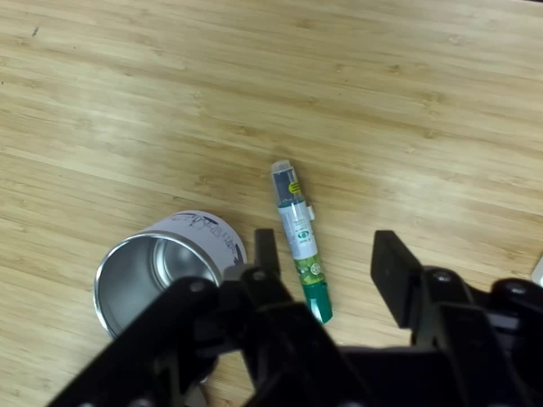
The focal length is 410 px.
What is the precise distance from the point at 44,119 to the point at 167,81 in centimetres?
11.5

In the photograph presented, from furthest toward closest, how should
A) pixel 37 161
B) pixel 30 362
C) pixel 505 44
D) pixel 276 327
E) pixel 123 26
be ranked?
pixel 30 362 > pixel 37 161 > pixel 123 26 > pixel 505 44 > pixel 276 327

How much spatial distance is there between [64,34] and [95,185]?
12.5cm

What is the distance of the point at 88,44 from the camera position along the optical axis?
0.331m

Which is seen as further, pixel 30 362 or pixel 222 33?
pixel 30 362

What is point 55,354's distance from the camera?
0.377 metres

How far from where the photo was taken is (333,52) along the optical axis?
1.010ft

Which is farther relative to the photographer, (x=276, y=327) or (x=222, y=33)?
(x=222, y=33)

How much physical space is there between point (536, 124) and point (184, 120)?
0.839 feet

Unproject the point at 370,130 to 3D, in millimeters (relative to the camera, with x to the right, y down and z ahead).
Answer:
(73, -54, 312)

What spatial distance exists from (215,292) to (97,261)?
27.8 cm

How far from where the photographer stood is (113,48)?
1.079ft

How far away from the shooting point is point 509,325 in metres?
0.118

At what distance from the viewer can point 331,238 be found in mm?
328

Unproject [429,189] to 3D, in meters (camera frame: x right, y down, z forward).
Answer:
(0.116, -0.010, 0.313)

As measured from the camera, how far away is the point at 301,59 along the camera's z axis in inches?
12.26

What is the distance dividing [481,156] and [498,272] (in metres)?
0.087

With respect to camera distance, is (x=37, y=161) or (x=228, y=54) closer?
(x=228, y=54)

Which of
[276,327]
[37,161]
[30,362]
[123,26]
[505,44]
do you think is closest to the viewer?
[276,327]

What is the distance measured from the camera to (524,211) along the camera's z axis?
30.6 cm

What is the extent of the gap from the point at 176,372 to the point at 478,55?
29.4 centimetres

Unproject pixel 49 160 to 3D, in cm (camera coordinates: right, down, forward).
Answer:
(-19.2, -3.7, 35.0)

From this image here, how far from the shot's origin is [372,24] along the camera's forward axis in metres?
0.301
